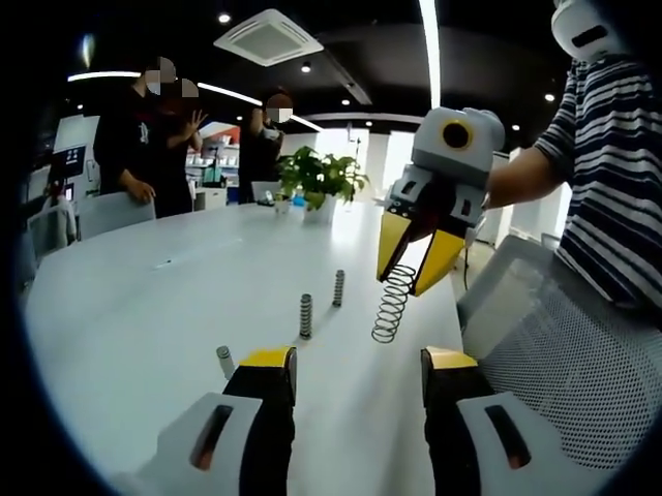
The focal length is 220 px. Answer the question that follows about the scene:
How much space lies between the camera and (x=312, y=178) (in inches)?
33.96

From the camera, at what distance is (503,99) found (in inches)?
84.17

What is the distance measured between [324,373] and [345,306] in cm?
14.4

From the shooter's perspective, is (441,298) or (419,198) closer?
(419,198)

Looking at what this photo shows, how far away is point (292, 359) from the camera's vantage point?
0.308ft

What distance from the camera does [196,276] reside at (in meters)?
0.35

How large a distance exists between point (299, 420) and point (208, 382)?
0.320ft

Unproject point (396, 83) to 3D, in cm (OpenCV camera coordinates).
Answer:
(80.4, -287.3, 276.5)

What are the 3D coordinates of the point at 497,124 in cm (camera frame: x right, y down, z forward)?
(14.1, -12.4, 14.4)

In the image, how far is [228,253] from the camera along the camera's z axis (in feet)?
1.58

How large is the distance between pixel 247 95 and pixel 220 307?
4.83 m

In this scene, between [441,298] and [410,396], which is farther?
[441,298]

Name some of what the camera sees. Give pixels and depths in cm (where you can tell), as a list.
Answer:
- square air-conditioning vent [267, 37]
- potted plant [321, 176]: 85.7 cm

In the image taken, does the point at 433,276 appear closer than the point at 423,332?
Yes

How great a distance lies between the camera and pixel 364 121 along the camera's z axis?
175.62 inches

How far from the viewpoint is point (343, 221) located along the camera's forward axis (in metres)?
1.05

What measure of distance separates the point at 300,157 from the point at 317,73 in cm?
315.9

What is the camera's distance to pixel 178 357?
0.554 feet
